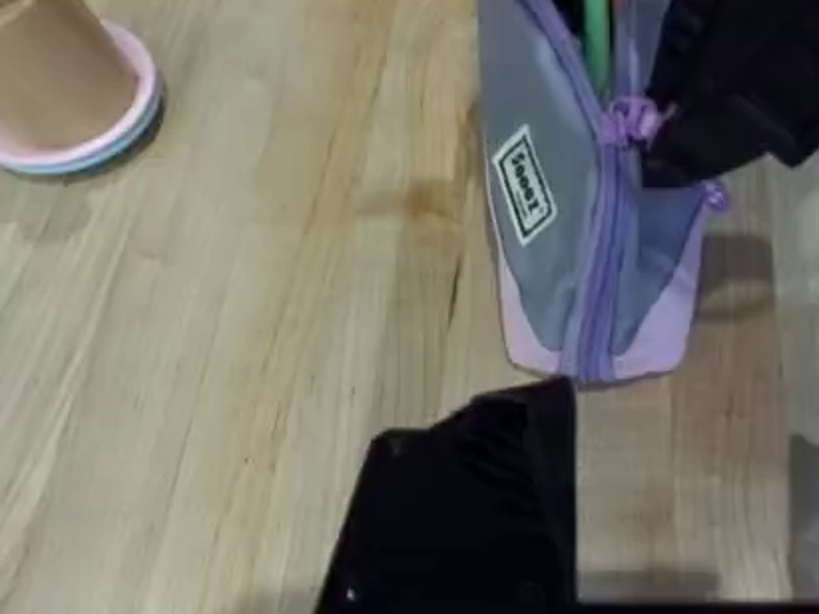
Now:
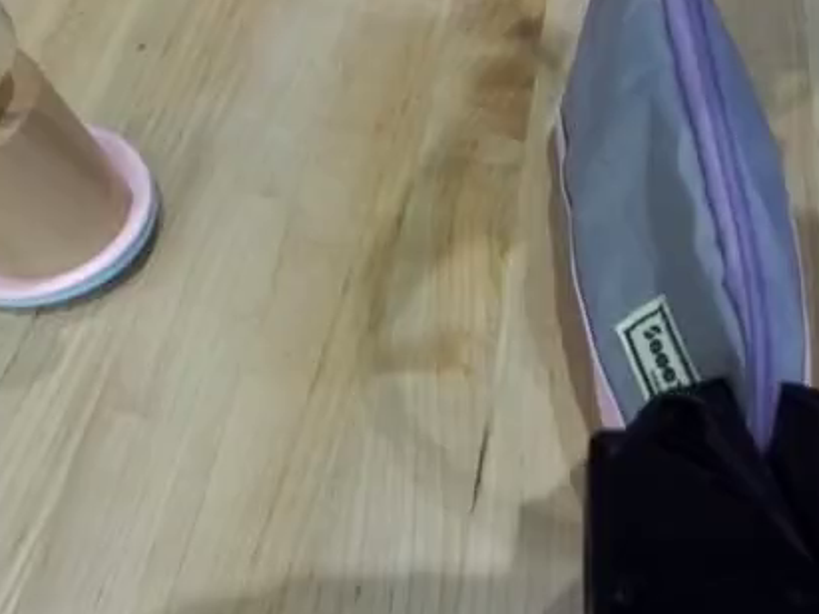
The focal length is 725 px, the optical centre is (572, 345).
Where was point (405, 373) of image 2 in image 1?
[385, 217]
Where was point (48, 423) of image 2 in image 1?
[83, 269]
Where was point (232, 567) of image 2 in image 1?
[245, 375]
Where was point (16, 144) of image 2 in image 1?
[35, 12]
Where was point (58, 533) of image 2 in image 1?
[99, 354]
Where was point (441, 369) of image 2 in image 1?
[417, 212]
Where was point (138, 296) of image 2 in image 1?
[150, 164]
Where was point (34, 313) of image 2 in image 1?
[63, 183]
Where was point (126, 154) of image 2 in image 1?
[130, 42]
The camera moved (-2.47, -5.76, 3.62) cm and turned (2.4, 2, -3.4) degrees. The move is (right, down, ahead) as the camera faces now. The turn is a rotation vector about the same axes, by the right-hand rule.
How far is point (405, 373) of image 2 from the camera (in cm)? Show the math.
In image 1: (385, 217)
Lens distortion: small
Without the rotation = (385, 217) rotated by (-2.4, -2, 3.4) degrees = (366, 235)
Disparity in y = 235 − 373 = -138 px
Pixels from centre = 235 − 345 = -110 px
Depth = (focal length × move down − pixels from centre × move ahead) / disparity = (725 × (-5.76) − (-110) × 3.62) / (-138) = (-4176 − (-398.2)) / (-138) = -3777.8 / (-138) = 27.4 cm
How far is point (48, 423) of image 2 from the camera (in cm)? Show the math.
In image 1: (83, 269)
Lens distortion: small
Without the rotation = (83, 269) rotated by (-2.4, -2, 3.4) degrees = (52, 268)
Disparity in y = 268 − 423 = -155 px
Pixels from centre = 268 − 345 = -77 px
Depth = (focal length × move down − pixels from centre × move ahead) / disparity = (725 × (-5.76) − (-77) × 3.62) / (-155) = (-4176 − (-278.74)) / (-155) = -3897.26 / (-155) = 25.1 cm
